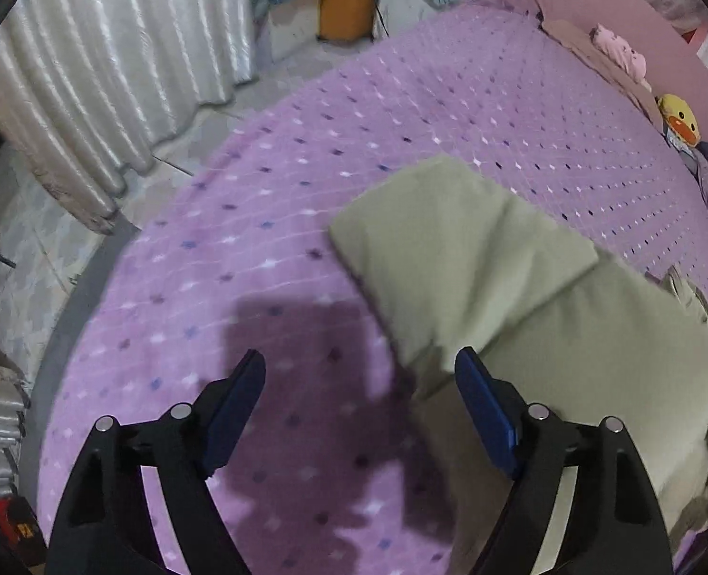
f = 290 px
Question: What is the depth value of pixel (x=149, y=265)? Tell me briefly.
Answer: The camera is separated from pixel (x=149, y=265) by 8.3 inches.

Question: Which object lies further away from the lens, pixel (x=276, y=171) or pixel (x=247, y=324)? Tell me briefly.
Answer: From the camera's viewpoint, the farther of pixel (x=276, y=171) and pixel (x=247, y=324) is pixel (x=276, y=171).

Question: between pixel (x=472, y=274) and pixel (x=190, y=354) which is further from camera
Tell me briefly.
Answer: Comparing how far pixel (x=472, y=274) and pixel (x=190, y=354) are from the camera, the farther is pixel (x=190, y=354).

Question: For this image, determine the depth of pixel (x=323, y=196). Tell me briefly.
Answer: The z-distance from the camera to pixel (x=323, y=196) is 9.6 inches.

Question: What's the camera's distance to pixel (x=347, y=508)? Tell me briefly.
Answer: The z-distance from the camera to pixel (x=347, y=508) is 6.5 inches.

